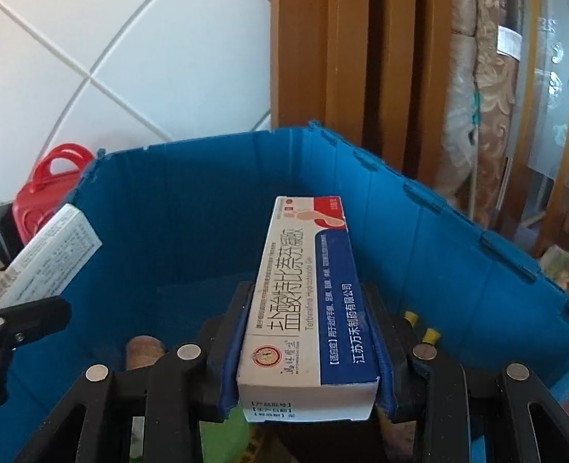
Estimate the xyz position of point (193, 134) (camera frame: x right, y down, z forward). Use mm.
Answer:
(-182, -188, 590)

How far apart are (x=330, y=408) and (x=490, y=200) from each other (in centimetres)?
65.5

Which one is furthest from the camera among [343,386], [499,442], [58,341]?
[58,341]

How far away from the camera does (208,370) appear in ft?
0.248

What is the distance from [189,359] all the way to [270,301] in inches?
1.46

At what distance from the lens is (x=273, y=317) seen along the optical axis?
0.099 meters

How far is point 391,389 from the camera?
0.068 m

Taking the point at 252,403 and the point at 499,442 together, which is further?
the point at 252,403

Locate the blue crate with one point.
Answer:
(469, 247)

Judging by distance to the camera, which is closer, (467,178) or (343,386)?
(343,386)

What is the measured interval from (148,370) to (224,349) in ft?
0.076

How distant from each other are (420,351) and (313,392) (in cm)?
3.0

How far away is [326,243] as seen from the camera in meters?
0.136

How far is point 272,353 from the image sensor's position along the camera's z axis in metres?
0.086

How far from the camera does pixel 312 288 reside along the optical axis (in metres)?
0.110

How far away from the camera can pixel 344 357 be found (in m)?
0.083

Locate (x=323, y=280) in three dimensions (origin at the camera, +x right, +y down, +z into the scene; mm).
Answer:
(14, 18, 114)

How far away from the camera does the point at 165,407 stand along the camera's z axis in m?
0.060
